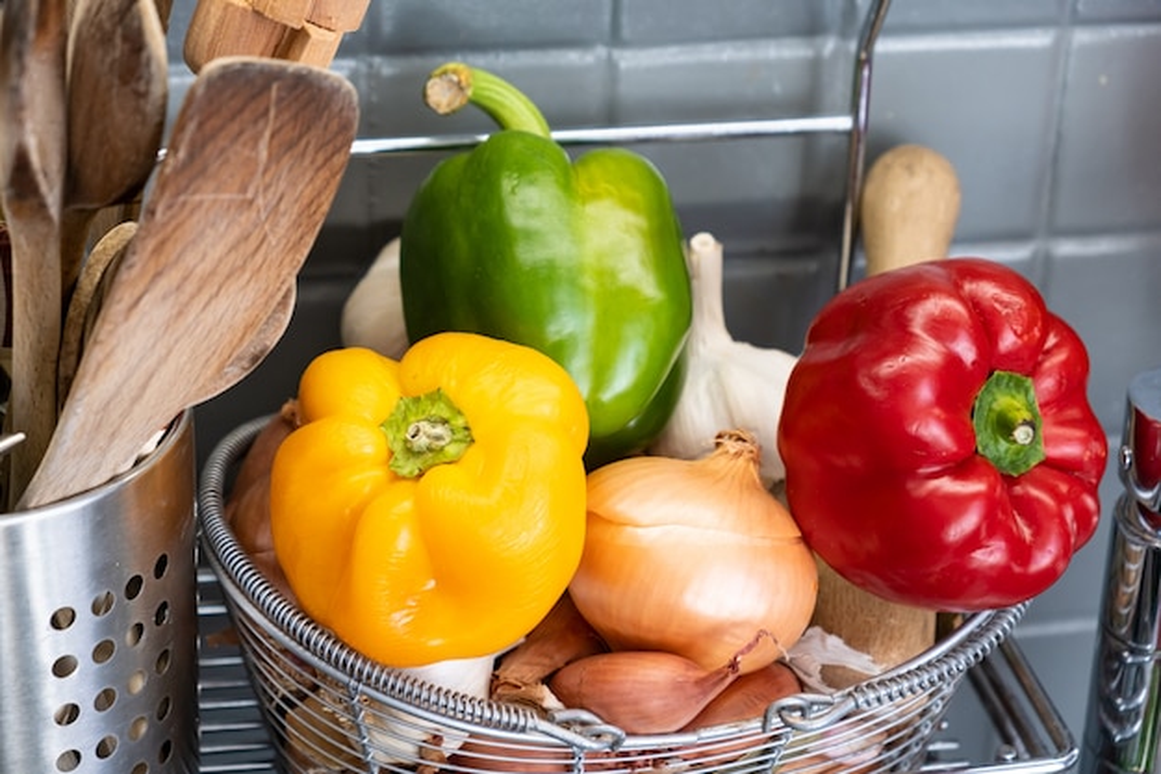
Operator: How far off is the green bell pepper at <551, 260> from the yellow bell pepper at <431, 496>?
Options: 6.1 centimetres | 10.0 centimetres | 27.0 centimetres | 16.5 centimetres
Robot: 10.0 centimetres
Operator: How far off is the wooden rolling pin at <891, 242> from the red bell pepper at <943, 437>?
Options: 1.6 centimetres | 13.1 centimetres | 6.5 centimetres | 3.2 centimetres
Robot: 13.1 centimetres
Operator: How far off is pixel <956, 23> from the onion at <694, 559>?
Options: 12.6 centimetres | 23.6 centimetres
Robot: 23.6 centimetres
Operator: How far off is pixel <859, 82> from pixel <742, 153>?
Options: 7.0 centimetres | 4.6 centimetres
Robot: 4.6 centimetres
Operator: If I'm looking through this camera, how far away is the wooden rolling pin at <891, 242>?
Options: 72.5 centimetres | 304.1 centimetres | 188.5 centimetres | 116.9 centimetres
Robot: 72.5 centimetres
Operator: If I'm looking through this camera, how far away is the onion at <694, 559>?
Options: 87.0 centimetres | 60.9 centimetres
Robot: 60.9 centimetres
